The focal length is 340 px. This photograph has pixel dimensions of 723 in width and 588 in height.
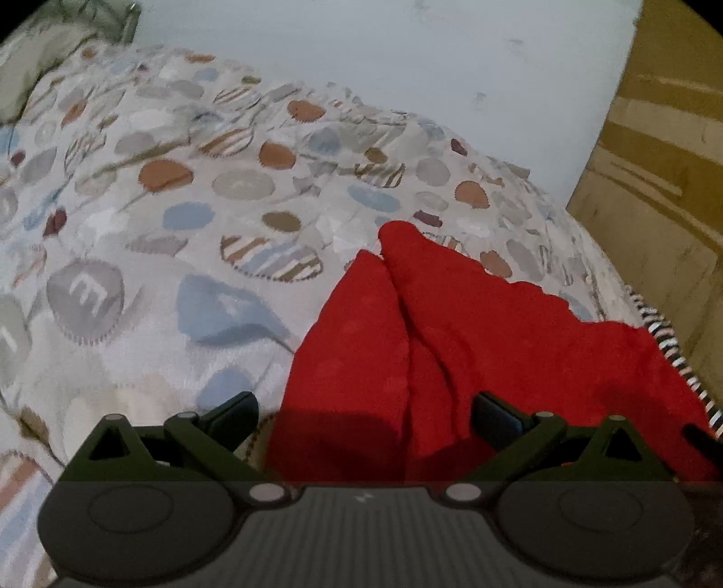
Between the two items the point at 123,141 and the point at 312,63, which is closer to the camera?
the point at 123,141

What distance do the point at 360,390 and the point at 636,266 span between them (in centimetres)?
123.2

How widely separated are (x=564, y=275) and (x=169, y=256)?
1.708 ft

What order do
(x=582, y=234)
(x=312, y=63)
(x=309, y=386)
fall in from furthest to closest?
(x=312, y=63) > (x=582, y=234) > (x=309, y=386)

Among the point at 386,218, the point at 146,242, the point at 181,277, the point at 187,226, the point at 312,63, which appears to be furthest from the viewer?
the point at 312,63

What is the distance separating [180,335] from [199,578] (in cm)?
15.9

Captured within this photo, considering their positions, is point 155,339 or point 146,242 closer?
point 155,339

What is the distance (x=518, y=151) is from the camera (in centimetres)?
125.2

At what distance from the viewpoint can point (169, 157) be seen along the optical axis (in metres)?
0.302

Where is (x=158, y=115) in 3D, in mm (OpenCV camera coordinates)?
(-266, -255, 313)

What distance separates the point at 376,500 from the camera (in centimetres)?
5.7

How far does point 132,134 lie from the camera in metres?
0.281

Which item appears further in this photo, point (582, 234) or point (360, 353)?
point (582, 234)

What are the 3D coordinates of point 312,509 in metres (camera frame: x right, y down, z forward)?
(-0.010, 0.035, 0.053)

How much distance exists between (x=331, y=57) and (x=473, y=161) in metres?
0.957

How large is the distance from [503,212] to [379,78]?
1018 mm

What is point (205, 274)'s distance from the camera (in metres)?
0.201

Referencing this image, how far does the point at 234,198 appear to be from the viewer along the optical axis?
30.5 centimetres

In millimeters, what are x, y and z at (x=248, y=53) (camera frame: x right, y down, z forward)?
(-495, -1096, 1032)

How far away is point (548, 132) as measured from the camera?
3.863ft

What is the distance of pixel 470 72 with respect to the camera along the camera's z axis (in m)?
1.071

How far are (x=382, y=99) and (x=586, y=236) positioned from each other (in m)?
0.995

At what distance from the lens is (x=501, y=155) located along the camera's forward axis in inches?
50.04
